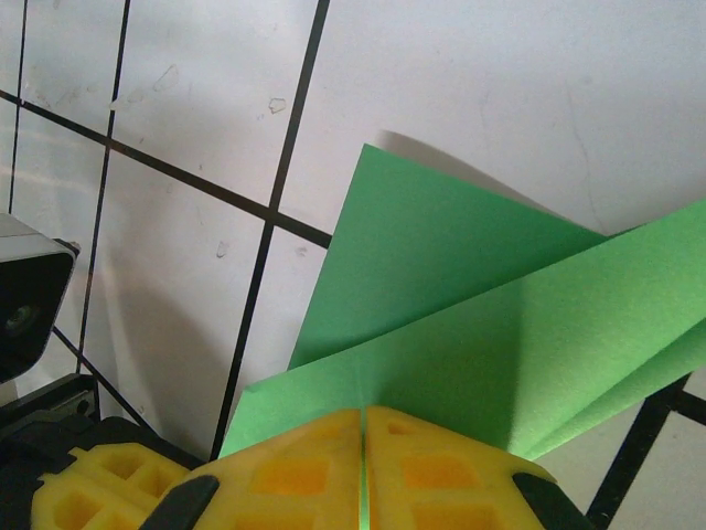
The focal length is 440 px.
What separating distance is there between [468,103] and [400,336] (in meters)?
0.051

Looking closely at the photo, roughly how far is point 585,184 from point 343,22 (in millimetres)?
71

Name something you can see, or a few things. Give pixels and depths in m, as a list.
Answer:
- paper (474, 298): 0.085 m

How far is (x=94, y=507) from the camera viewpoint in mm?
114

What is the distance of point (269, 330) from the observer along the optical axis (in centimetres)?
12.9

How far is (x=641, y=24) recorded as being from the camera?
74mm

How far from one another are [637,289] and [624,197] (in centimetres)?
1.7

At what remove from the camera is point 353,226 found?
106 millimetres

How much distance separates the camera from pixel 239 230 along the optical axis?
5.29 inches

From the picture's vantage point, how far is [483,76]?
8.9 centimetres

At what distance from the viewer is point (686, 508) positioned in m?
0.074

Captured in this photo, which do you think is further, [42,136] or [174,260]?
[42,136]

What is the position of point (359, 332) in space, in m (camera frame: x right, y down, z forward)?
(0.002, 0.015, 0.106)

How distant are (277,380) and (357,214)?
0.158ft

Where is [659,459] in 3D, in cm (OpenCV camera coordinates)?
(5.4, 3.3, 7.5)

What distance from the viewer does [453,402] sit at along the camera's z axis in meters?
0.086

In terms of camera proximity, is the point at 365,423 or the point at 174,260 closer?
the point at 365,423

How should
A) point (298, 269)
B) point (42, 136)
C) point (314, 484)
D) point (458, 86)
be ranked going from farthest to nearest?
point (42, 136) → point (298, 269) → point (458, 86) → point (314, 484)
